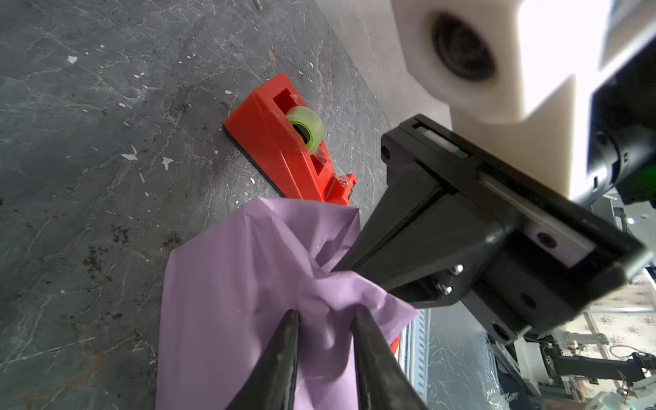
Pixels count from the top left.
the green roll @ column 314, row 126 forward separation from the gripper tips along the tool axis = 17.8 cm
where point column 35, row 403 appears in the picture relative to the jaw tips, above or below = below
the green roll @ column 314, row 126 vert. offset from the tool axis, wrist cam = 4.1 cm up
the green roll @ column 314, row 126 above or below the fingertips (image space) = above
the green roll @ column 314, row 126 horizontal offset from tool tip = 1.1 cm to the left
